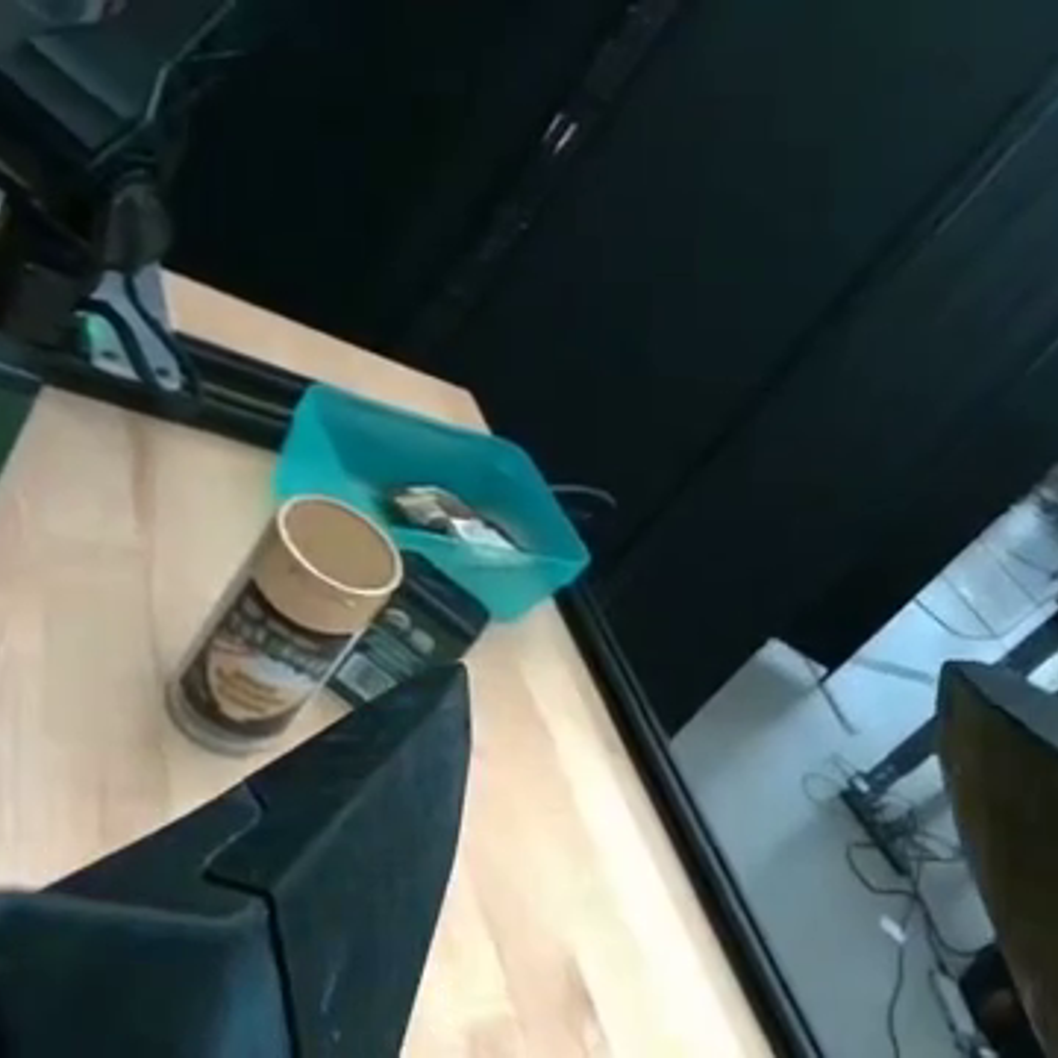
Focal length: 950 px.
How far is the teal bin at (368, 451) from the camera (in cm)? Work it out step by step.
Physical size ≈ 20.0 cm
Edges: (294, 411), (577, 573)
Apparent size = √((577 − 294)² + (573 − 411)²) = 326 px
Depth = focal length × physical size / apparent size = 950 × 20.0 / 326 = 58.3 cm
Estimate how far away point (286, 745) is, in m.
0.45
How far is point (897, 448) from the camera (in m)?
1.77
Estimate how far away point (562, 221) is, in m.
1.29
